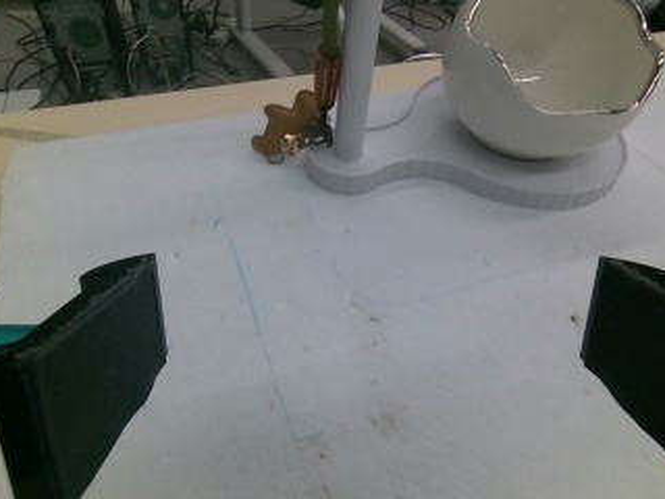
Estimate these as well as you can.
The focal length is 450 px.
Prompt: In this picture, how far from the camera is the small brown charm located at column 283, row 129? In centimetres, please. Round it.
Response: 32 cm.

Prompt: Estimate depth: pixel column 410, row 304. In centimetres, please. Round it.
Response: Close to 25 cm.

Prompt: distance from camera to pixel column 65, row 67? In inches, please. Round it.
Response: Maybe 50 in.

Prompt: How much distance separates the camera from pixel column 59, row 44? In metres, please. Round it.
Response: 1.24 m from the camera.

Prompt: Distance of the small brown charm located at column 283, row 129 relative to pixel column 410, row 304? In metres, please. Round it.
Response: approx 0.15 m

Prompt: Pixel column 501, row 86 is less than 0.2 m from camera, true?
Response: No

